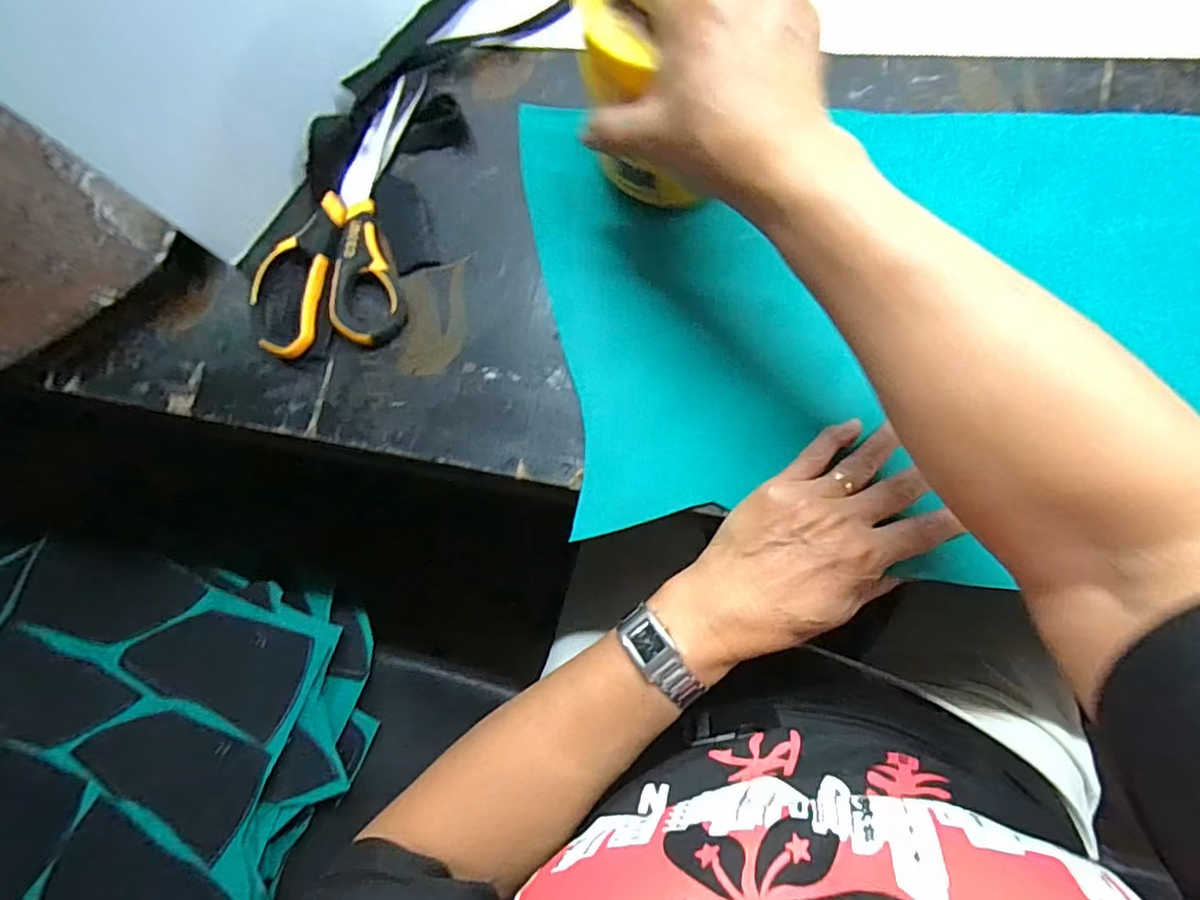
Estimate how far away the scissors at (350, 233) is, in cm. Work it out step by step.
Edges: (401, 76), (374, 348)
Physical span parallel to the image plane: about 17.1 cm
Span in the image = sqrt((401 - 374)^2 + (348 - 76)^2) = 273 px
Focal length: about 570 px
Depth = focal length * physical span / span in the image = 570 * 17.1 / 273 = 35.7 cm
